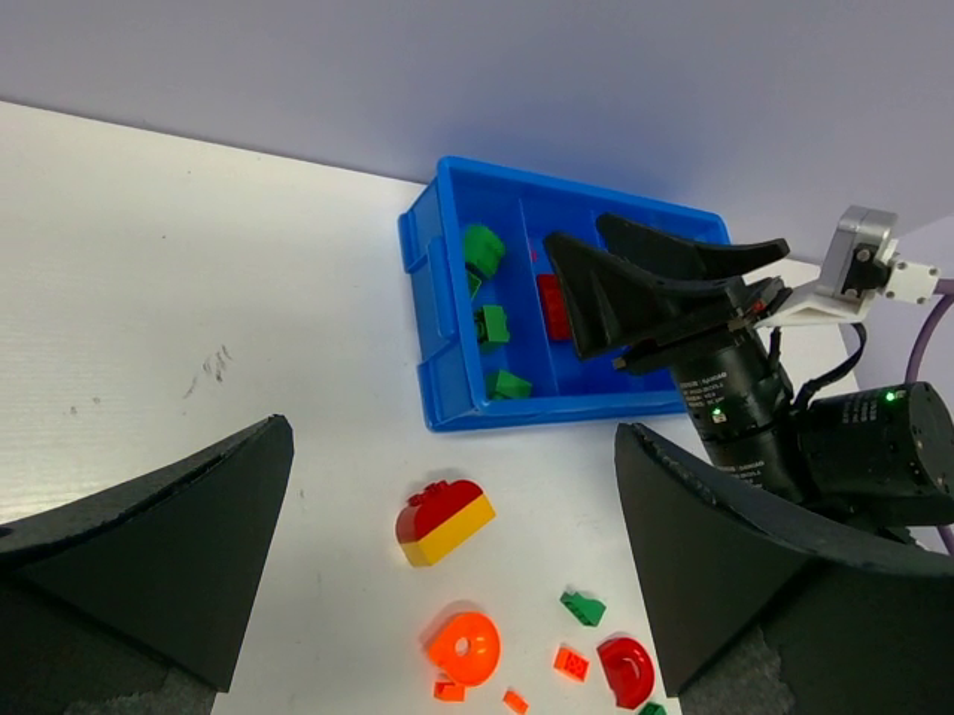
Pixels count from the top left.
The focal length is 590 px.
Is the green brick at column 588, row 609 right of the gripper or left of it? -> right
How far ahead of the fingertips is the green brick at column 588, row 609, measured along the gripper's pointing direction? -> 6.3cm
